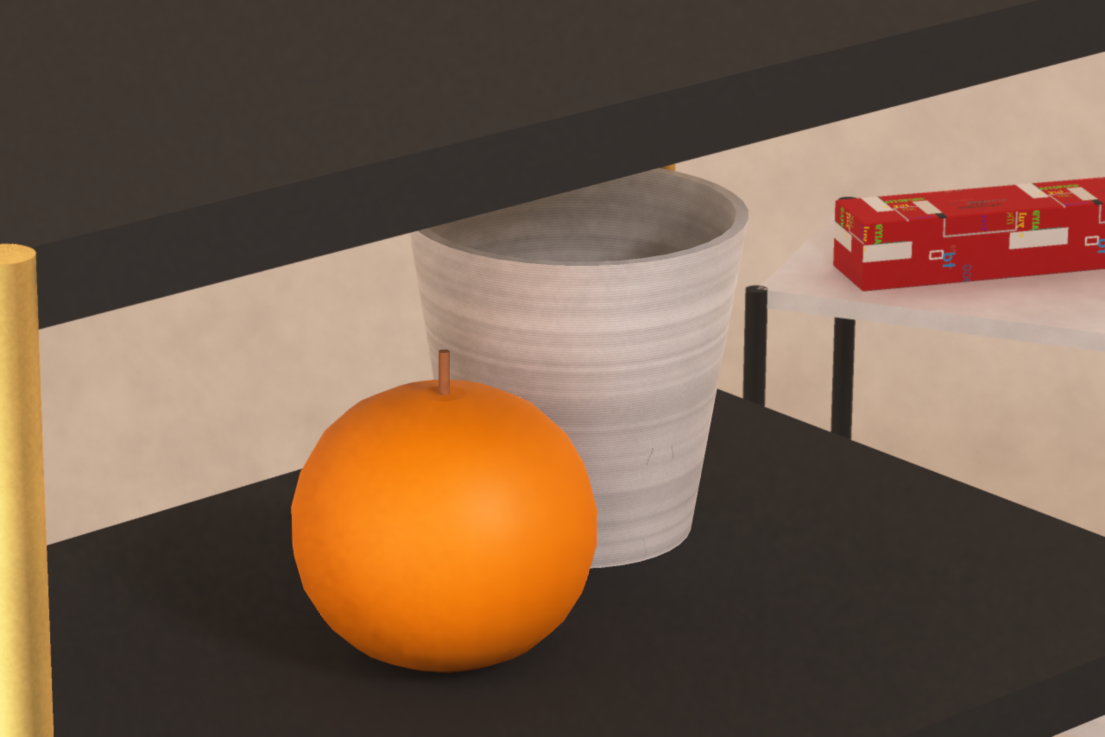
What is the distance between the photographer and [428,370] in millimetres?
3577

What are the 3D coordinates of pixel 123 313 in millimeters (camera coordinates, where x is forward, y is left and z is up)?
(3668, 380, 48)

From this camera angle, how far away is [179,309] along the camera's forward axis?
364.6cm

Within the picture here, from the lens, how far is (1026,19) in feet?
2.896

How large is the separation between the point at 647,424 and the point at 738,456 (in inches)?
3.53

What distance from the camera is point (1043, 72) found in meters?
3.291

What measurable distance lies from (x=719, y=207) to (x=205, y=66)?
0.222 meters

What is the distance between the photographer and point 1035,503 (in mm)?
3413

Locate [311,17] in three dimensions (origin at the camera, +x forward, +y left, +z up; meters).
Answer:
(0.866, 0.050, 0.073)

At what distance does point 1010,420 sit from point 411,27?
101.27 inches

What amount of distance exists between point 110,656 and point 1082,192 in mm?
1519

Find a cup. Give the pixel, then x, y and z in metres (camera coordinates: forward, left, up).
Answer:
(600, 332), at (0.976, -0.011, 0.008)

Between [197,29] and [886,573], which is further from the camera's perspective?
[886,573]

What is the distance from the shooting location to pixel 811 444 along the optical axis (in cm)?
108.8

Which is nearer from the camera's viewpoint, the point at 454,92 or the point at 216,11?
the point at 454,92

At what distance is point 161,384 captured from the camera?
3678 mm

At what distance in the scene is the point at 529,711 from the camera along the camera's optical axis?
92.9cm

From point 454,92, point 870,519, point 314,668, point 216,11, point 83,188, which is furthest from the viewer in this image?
point 870,519
